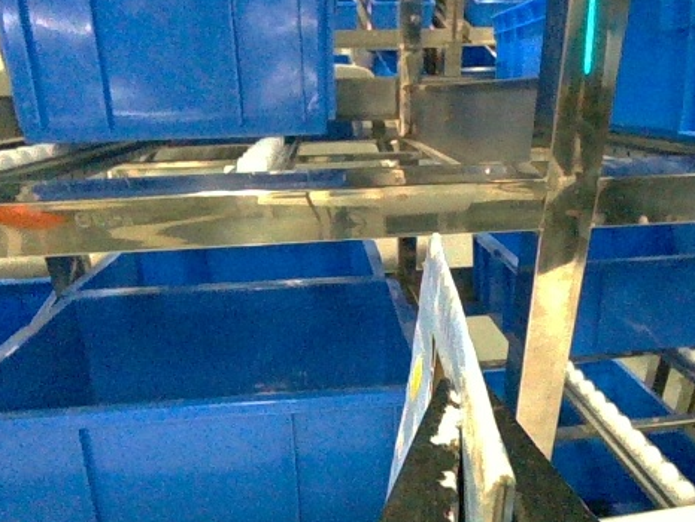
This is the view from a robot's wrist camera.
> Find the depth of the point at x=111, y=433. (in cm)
Approximately 57.2 centimeters.
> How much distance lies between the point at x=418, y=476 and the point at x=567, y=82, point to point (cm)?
Approximately 34.0 centimeters.
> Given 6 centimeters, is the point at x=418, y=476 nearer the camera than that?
Nope.
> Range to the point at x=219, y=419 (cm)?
Approximately 57.8 centimeters.
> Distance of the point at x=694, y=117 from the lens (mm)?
Approximately 412 millimeters.
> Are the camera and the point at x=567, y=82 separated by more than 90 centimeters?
Nope.
